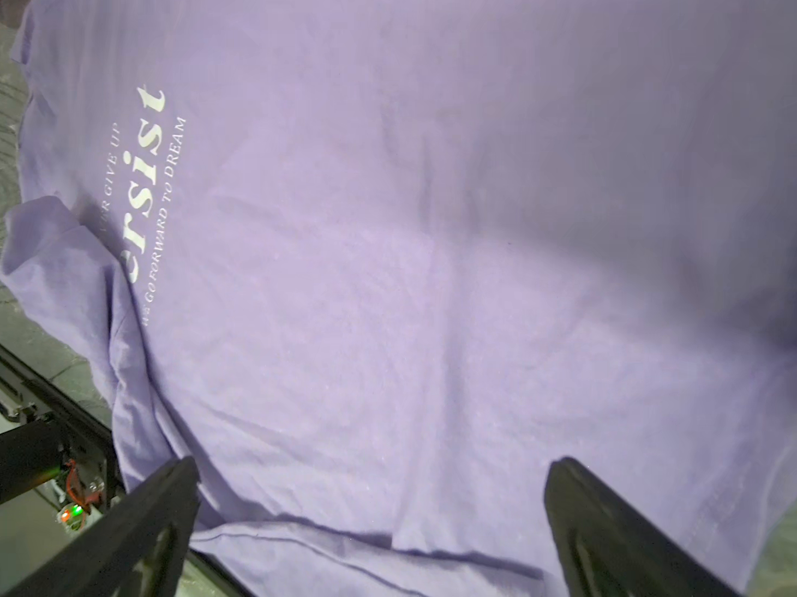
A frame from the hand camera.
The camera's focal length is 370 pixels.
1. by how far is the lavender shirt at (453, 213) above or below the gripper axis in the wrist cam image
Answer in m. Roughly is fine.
0.03 meters up
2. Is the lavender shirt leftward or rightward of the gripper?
Right
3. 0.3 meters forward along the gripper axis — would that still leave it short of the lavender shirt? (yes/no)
No
